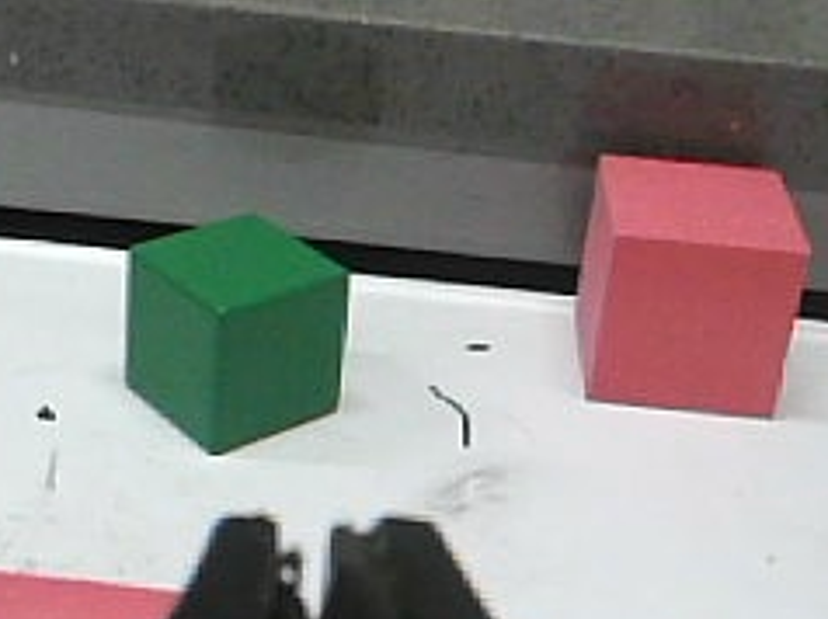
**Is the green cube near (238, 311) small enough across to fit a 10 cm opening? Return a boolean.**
true

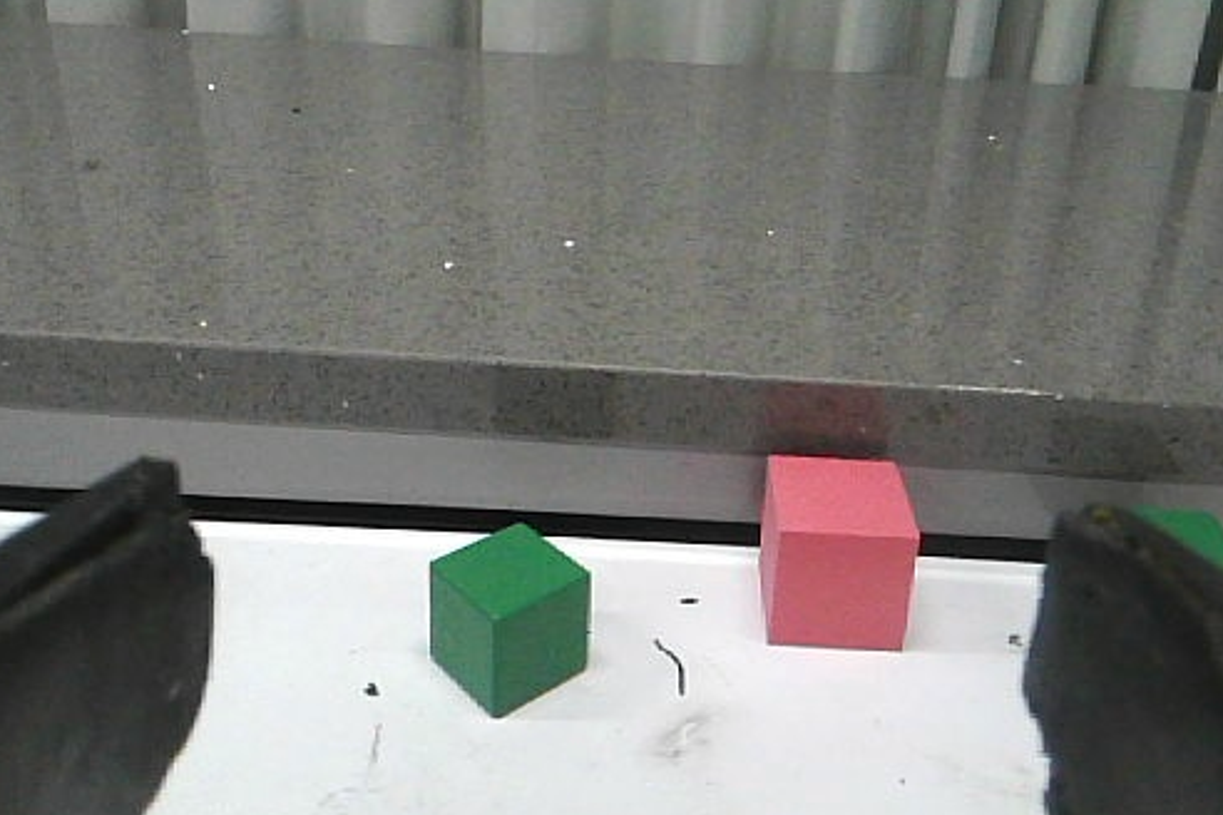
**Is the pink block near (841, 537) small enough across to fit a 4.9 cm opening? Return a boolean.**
false

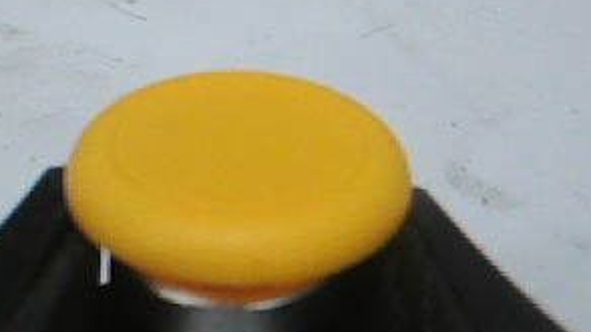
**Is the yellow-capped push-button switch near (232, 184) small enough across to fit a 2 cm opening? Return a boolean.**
false

